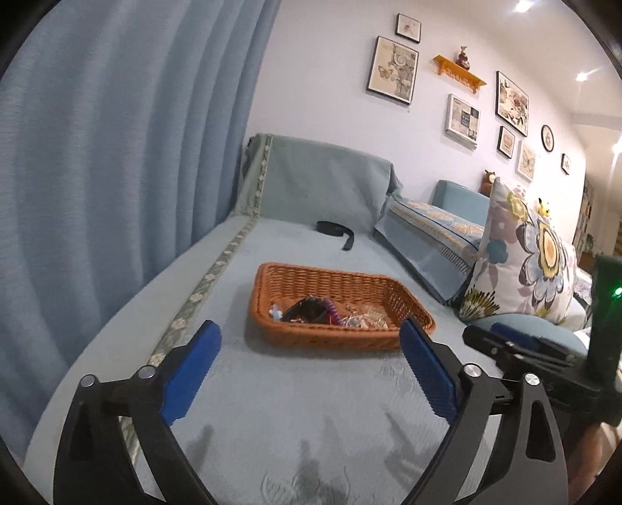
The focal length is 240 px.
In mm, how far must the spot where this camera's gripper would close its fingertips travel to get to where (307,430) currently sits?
176

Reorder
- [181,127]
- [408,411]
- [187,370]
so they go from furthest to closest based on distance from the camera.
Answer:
1. [181,127]
2. [408,411]
3. [187,370]

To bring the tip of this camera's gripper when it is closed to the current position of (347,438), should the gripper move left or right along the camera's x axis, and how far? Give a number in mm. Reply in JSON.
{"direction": "right", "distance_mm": 41}

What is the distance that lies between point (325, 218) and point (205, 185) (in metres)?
0.637

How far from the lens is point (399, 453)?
18.6cm

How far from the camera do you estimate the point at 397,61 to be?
1.083 meters

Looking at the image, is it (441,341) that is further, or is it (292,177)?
(292,177)

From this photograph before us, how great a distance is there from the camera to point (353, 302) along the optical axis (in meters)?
0.477

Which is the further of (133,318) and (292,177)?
(292,177)

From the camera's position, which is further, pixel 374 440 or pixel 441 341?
pixel 441 341

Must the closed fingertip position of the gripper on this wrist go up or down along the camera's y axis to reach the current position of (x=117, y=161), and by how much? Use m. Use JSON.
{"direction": "up", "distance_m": 0.222}

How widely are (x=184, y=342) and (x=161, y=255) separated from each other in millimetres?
412

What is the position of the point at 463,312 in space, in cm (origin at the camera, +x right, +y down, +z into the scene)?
(39.9, 14.5, 52.1)

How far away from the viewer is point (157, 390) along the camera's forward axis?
0.057m

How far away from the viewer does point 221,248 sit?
68.0cm

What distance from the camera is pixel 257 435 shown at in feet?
0.640

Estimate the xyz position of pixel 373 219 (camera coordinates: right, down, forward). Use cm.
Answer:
(34.1, -20.3, 125.1)

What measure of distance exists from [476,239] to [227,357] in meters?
0.747

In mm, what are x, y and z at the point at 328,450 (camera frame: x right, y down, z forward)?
(19, 204, 191)

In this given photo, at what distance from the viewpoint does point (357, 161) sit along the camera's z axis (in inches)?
47.85

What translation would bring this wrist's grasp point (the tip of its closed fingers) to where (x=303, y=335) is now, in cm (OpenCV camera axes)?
(-0.9, 6.4, 16.0)

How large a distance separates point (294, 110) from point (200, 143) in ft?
2.555

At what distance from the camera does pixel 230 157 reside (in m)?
1.066

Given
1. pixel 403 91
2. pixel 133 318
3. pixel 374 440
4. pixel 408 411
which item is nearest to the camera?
pixel 374 440

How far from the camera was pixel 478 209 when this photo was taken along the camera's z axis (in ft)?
4.448

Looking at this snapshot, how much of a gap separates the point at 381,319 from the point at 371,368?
10.4cm

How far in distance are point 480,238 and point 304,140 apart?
980 mm
